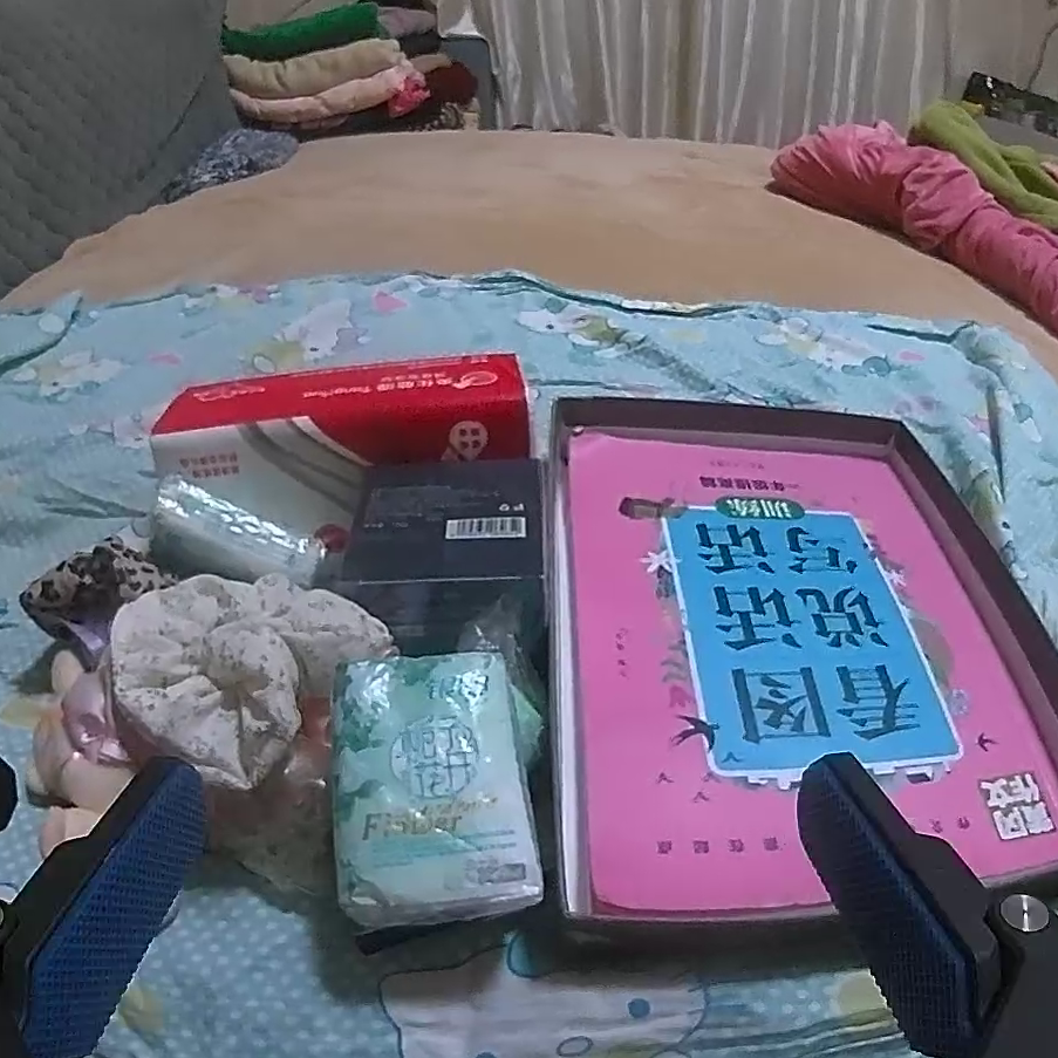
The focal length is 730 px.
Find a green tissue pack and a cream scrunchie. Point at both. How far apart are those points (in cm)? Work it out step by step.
Green tissue pack: pixel (434, 792), depth ≈ 18.6 cm
Cream scrunchie: pixel (227, 667), depth ≈ 20.7 cm
Difference in the image plane ≈ 7.2 cm
Depth difference = 20.7 − 18.6 = 2.1 cm
Total distance = √(difference in the image plane² + depth difference²) = √(7.2² + 2.1²) = 7.5 cm
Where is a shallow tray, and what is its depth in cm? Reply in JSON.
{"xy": [1008, 625], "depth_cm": 28.5}
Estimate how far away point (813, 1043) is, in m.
0.169
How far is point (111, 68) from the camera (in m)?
0.997
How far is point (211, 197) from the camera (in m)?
1.073
